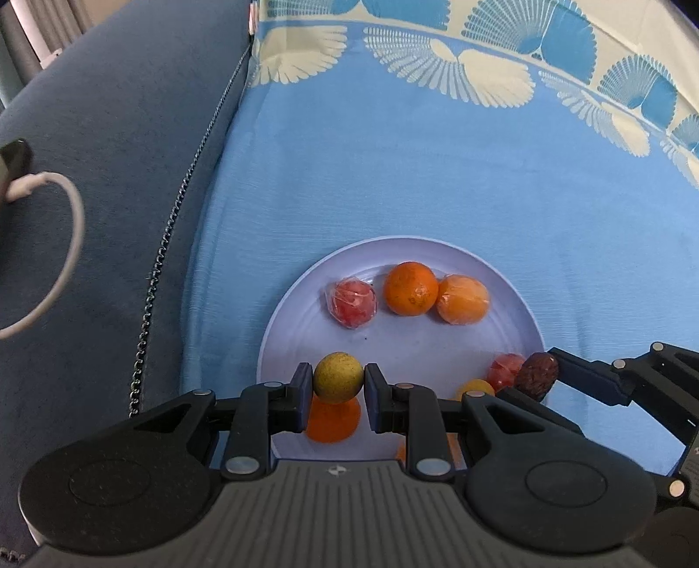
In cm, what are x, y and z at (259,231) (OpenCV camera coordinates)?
(-6.4, -4.8, 25.1)

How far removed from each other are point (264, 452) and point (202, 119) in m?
0.287

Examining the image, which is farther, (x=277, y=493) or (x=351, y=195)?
(x=351, y=195)

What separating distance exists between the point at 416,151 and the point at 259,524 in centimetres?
32.7

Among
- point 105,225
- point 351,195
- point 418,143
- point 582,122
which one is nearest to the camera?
point 105,225

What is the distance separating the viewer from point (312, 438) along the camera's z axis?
0.181 metres

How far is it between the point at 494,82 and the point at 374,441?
48.0cm

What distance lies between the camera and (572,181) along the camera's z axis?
297mm

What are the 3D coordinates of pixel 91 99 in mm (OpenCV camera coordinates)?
(-160, -124, 135)

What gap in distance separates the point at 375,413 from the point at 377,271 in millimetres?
144

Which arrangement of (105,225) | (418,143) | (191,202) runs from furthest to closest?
(418,143) > (191,202) > (105,225)

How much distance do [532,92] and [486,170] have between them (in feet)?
0.775

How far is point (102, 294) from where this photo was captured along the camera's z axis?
0.462 feet

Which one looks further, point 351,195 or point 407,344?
point 351,195

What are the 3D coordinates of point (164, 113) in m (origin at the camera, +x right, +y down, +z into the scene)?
(-0.130, -0.132, 0.188)

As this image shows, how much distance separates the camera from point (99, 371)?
0.437 ft

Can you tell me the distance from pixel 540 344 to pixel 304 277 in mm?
174

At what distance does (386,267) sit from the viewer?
23.4cm

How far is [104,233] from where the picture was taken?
142mm

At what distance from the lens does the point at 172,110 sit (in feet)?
0.649

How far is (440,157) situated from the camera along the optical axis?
0.978 feet

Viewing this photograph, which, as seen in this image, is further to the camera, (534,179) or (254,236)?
(534,179)

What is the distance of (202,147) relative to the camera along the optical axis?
9.94 inches
